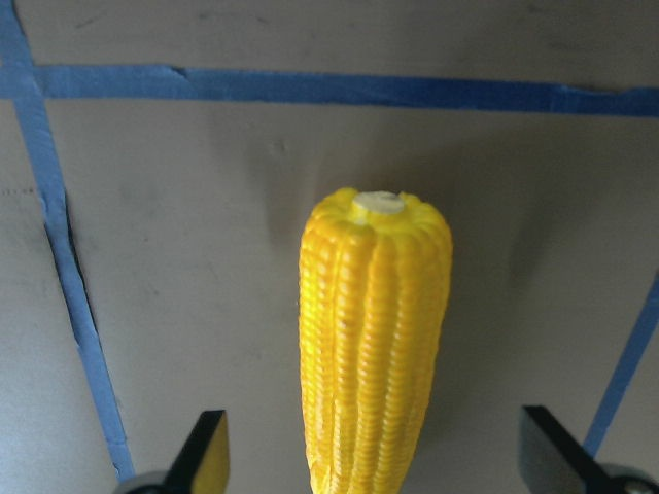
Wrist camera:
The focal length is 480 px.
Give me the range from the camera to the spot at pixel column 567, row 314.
Maybe 20.2 cm.
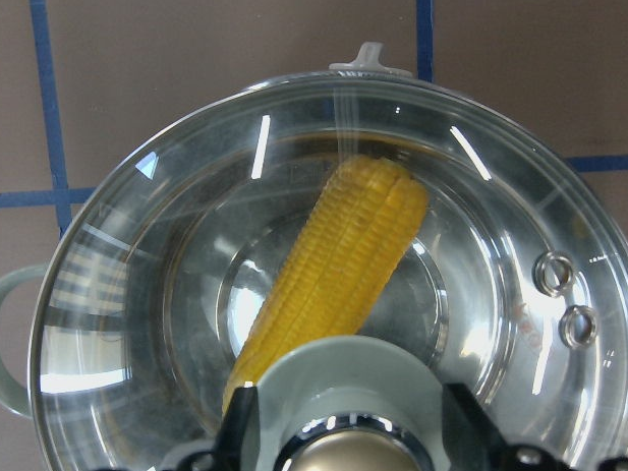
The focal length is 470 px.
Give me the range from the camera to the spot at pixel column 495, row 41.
Maybe 28.8 cm.
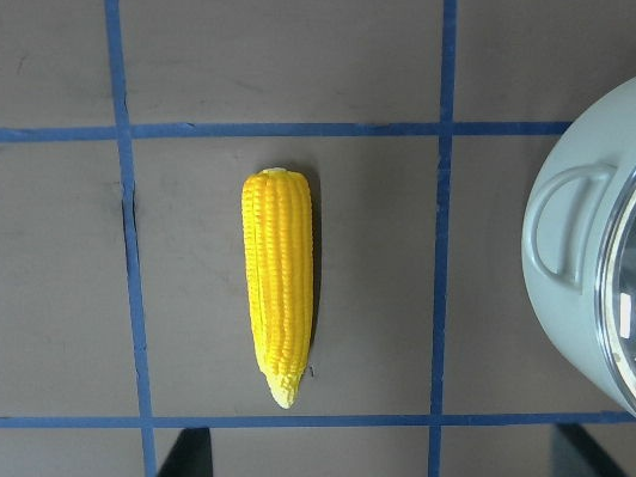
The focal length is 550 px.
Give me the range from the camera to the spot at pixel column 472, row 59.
Maybe 39.8 cm.
